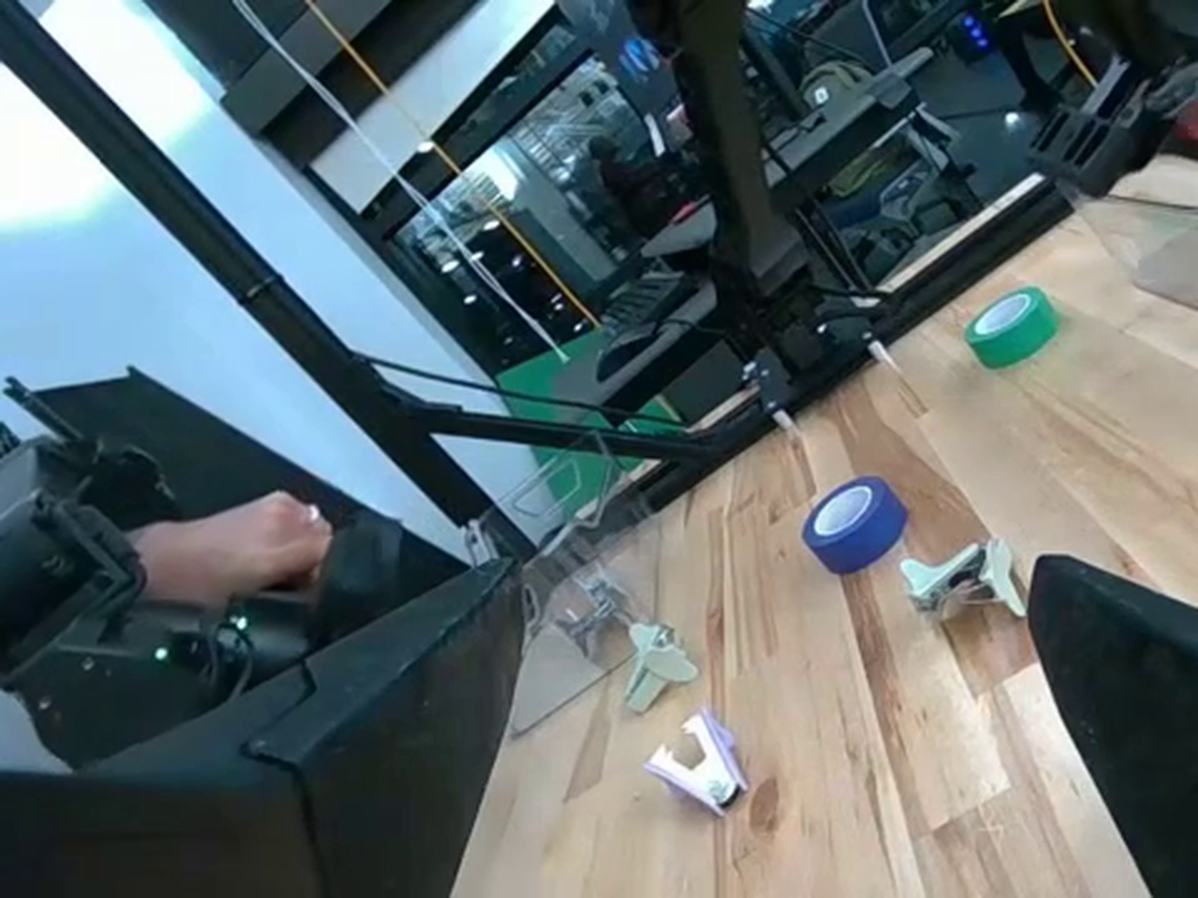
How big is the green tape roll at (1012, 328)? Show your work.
Actual span ≈ 5.7 cm
Edge pixels: (976, 352), (1049, 304)
Span in pixels = √((1049 − 976)² + (352 − 304)²) = 87 px
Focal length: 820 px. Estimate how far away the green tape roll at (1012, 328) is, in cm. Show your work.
Depth = focal length × actual span / span in pixels = 820 × 5.7 / 87 = 53.7 cm
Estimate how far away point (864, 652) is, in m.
0.418
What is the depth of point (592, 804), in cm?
47.4
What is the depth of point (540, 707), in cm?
62.1
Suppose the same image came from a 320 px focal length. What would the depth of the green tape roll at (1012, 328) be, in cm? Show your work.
Depth = focal length × actual span / span in pixels = 320 × 5.7 / 87 = 21.0 cm
